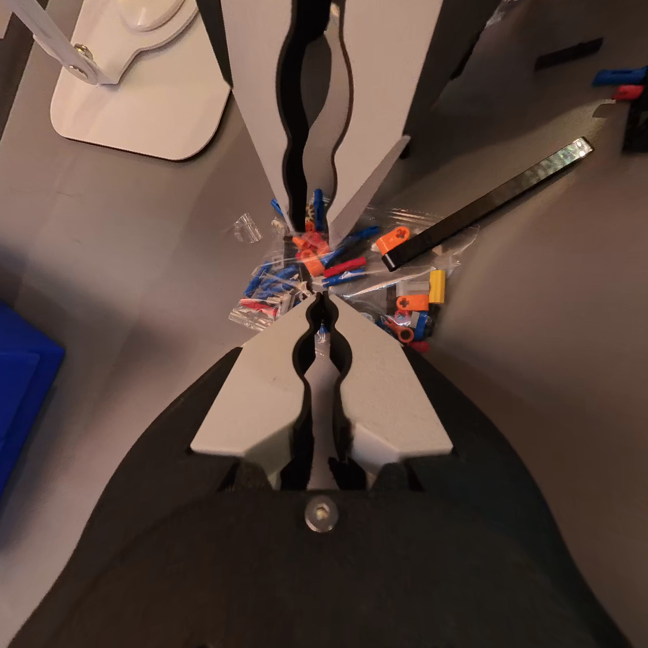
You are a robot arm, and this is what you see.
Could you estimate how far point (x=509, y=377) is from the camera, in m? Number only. 0.127
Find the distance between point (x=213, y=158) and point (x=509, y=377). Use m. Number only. 0.217
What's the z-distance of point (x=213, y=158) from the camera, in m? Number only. 0.182
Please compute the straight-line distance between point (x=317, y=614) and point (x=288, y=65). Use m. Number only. 0.138
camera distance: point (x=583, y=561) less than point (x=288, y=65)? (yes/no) no
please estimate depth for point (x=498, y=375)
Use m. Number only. 0.128
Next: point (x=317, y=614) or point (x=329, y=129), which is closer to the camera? point (x=317, y=614)
